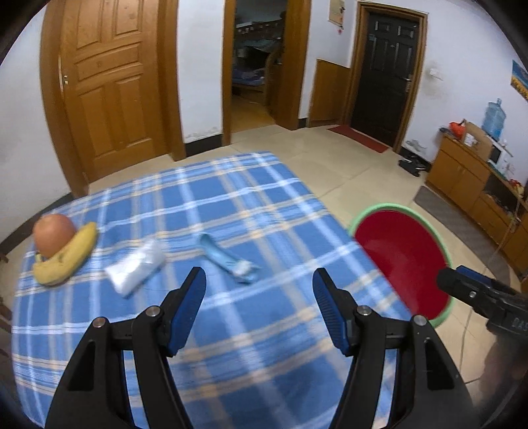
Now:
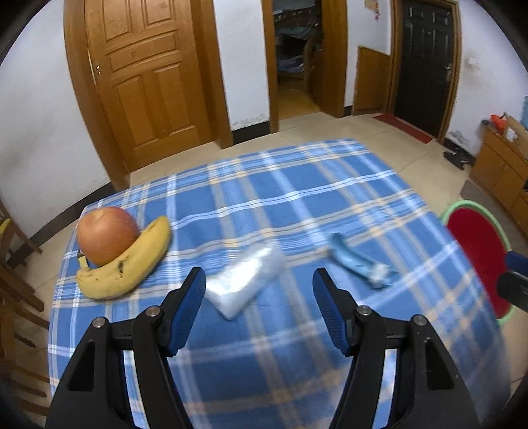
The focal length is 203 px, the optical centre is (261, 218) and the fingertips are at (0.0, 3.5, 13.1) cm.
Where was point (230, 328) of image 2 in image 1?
[125, 305]
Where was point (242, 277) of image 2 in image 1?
[131, 266]
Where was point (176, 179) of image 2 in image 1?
[110, 192]
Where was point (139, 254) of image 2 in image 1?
[72, 250]
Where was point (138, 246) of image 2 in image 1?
[72, 243]
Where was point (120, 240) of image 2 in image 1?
[61, 239]
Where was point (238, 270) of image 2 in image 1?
[129, 261]
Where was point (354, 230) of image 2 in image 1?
[234, 233]
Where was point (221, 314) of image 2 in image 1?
[118, 294]
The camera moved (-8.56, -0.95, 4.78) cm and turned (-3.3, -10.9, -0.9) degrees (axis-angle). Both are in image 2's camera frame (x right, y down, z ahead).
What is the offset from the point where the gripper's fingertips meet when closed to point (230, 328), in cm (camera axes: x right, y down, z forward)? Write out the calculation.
Match in image 1: (125, 305)
Lens distortion: too large to triangulate
Depth by eye ≈ 14.6 cm
Right of the camera ≈ -2.5 cm
Down from the camera ≈ 8.9 cm
Offset = (right, down, depth) - fingertips = (-2.5, 8.9, 14.6) - (0.0, 3.5, 13.1) = (-2.5, 5.4, 1.5) cm
Would closing now pinch that exact spot? no
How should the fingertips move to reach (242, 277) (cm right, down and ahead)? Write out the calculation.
Match in image 1: (131, 266)
Lens distortion: too large to triangulate
Depth by eye ≈ 15.2 cm
Right of the camera ≈ -1.5 cm
Down from the camera ≈ 4.6 cm
Offset = (right, down, depth) - fingertips = (-1.5, 4.6, 15.2) - (0.0, 3.5, 13.1) = (-1.5, 1.1, 2.1) cm
Would closing now pinch that exact spot? no
